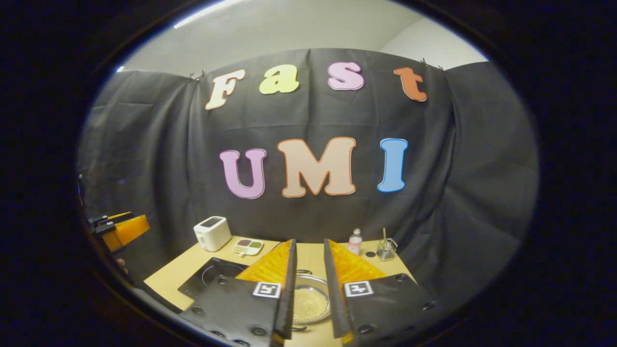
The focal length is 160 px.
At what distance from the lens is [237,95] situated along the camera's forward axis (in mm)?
722

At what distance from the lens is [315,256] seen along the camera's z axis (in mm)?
729

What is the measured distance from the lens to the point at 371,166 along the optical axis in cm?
73.4

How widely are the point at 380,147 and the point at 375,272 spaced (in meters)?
0.75

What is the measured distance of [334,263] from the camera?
9.3 centimetres

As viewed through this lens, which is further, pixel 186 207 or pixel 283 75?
pixel 186 207

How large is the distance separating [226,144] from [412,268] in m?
1.55

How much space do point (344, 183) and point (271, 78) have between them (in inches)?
30.43

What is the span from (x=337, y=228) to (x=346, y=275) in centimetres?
79.9

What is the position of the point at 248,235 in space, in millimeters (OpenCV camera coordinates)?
(-390, 429, 880)

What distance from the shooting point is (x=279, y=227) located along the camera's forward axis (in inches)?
33.29

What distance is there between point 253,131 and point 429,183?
1.07 metres

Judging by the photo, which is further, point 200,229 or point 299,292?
point 200,229

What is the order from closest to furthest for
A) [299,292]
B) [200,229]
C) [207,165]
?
[299,292], [200,229], [207,165]

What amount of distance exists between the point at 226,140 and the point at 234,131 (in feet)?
0.27

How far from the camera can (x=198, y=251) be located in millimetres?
613

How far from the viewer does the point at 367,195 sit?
2.518 feet

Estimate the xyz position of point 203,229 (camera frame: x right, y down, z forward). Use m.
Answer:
(-0.566, 0.314, 0.638)

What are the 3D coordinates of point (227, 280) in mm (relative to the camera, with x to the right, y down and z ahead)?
(-47, 67, 61)

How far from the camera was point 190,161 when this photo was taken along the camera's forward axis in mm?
832

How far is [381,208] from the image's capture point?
777 millimetres

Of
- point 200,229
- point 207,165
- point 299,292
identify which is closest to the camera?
point 299,292
